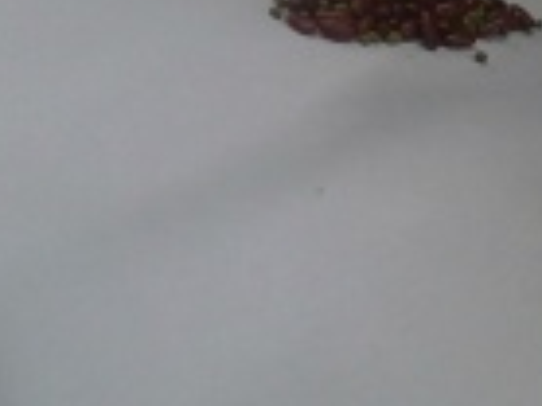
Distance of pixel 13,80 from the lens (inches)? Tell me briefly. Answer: The range from the camera to pixel 13,80 is 11.0 in.
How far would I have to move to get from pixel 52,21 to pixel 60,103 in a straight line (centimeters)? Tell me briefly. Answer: As the crow flies, pixel 52,21 to pixel 60,103 is 5.2 cm.
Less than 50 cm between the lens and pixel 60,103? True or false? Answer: true
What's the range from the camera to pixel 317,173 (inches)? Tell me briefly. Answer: From the viewpoint of this photo, pixel 317,173 is 10.7 in away.
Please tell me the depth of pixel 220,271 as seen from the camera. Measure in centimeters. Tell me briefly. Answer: Pixel 220,271 sits 23.2 cm from the camera.
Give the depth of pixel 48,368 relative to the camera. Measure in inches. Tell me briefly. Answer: From the viewpoint of this photo, pixel 48,368 is 7.8 in away.
